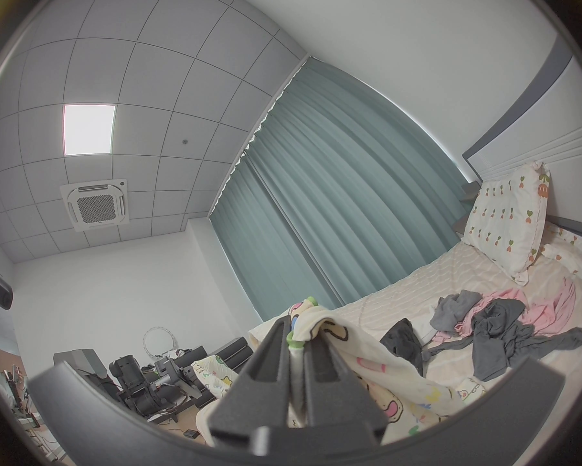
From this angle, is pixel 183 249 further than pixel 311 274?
Yes

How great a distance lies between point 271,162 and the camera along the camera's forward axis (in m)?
2.11

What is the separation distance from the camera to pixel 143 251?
2448 mm

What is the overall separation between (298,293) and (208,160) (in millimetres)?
2309

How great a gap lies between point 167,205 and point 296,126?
2358mm

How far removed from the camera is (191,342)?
215.7cm

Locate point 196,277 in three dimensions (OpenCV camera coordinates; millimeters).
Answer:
(-1779, 843, 2862)

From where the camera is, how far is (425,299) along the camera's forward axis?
2.216 feet

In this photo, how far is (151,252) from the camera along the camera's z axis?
100.27 inches

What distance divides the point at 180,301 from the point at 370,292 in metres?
2.90

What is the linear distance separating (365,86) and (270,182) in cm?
160.0

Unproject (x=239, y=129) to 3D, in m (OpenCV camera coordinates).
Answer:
(-0.731, -1.448, 2.070)

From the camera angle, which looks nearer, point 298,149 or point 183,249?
point 298,149

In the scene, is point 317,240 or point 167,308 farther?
point 167,308

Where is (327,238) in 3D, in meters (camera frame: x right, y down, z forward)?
(0.398, 0.055, 1.799)

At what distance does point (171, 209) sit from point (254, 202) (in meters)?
1.55

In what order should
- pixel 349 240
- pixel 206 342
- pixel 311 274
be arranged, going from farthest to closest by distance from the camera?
1. pixel 206 342
2. pixel 311 274
3. pixel 349 240

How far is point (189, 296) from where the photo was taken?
8.473ft

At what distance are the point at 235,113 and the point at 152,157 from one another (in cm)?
120.2

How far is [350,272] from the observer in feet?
5.55

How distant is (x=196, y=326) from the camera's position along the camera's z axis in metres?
2.36

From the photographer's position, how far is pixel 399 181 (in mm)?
1282

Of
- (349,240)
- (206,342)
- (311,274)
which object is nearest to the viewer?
(349,240)
